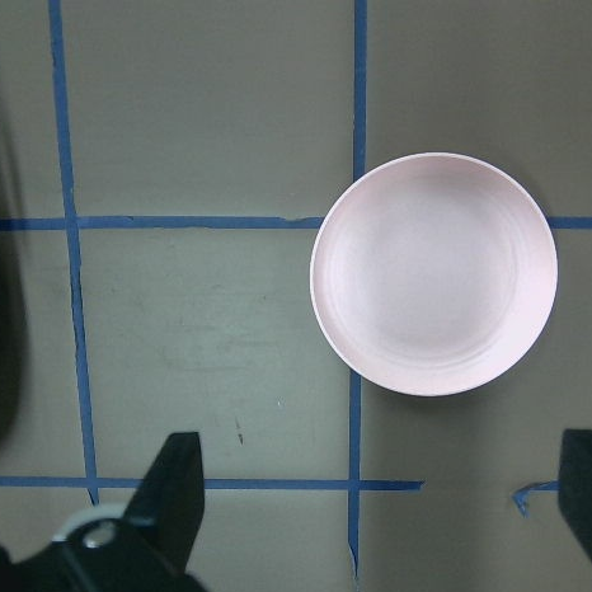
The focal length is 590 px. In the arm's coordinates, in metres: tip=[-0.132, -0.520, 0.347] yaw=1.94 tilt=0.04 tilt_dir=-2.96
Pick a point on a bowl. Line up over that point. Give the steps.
Bowl: at (435, 261)
Going straight down, the gripper lands at: (357, 282)
Error right in the image ~ 0.064 m
Error up in the image ~ 0.017 m
Image right, in the arm's axes = (cos(yaw), sin(yaw)) = (cos(1.94), sin(1.94)) = (-0.361, 0.933)
Image up, in the arm's axes = (-sin(yaw), cos(yaw)) = (-0.933, -0.361)
Move = error right * image right + error up * image up = 0.064 * (-0.361, 0.933) + 0.017 * (-0.933, -0.361) = (-0.039, 0.054) m
Target = tip + move = (-0.132, -0.520) + (-0.039, 0.054) = (-0.171, -0.466) m
Length of the move = sqrt((-0.039)**2 + 0.054**2) = 0.067 m
Lined up to begin with (within 0.02 m)? 0.067 >= 0.02, so no
